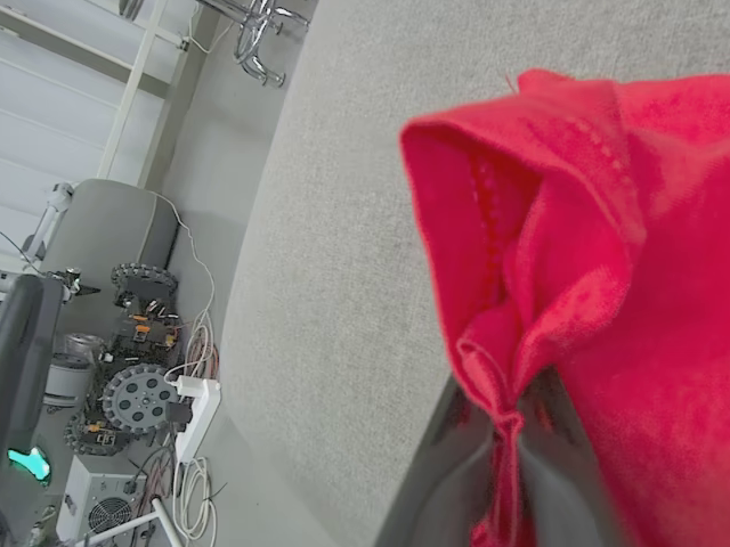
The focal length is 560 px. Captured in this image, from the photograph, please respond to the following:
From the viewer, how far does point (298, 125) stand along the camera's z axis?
438 millimetres

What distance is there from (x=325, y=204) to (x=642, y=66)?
0.220 metres

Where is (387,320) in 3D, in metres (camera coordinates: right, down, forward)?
(0.011, 0.023, 0.272)

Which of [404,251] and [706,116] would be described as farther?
[404,251]

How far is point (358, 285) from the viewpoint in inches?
11.92

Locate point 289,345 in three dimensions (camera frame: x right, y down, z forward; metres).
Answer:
(-0.045, 0.046, 0.363)

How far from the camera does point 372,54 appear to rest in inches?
13.91

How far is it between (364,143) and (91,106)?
3522mm

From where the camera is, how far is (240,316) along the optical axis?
44.9 centimetres

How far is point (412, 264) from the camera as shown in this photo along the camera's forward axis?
0.261m

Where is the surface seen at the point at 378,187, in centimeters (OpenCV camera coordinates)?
(0.8, -4.6, 30.6)

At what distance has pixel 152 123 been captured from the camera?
3130 millimetres

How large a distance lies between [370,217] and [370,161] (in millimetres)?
35

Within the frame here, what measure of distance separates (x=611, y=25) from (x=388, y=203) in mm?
138

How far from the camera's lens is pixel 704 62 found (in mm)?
151

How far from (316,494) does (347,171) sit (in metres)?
0.183

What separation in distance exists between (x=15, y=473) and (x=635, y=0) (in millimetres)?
354

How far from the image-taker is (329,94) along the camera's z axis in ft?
1.311

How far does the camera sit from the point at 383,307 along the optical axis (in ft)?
0.908
